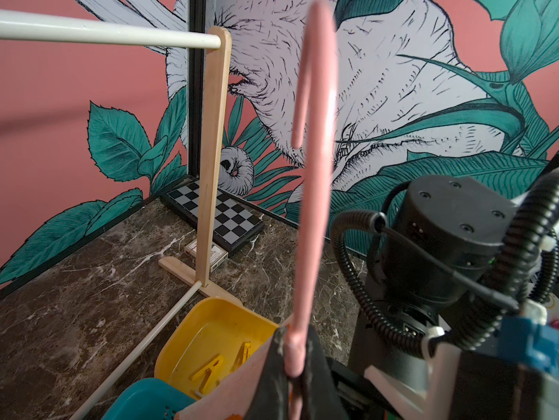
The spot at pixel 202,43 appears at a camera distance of 24.9 centimeters.
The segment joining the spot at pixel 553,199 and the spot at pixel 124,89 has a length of 71.0 centimeters.
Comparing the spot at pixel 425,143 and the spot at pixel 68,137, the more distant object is the spot at pixel 425,143.
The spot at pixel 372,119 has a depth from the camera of 59.4 centimeters.
